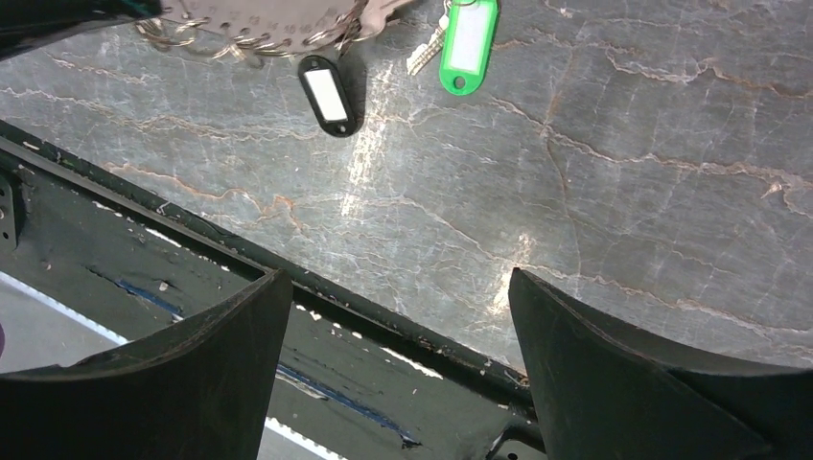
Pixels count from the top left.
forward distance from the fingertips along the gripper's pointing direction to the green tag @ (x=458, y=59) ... 11.1cm
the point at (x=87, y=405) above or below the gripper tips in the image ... below
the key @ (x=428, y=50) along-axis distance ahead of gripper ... 12.0cm
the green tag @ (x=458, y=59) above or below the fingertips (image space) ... above
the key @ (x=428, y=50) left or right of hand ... right
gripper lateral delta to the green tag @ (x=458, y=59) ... right by 2.9cm
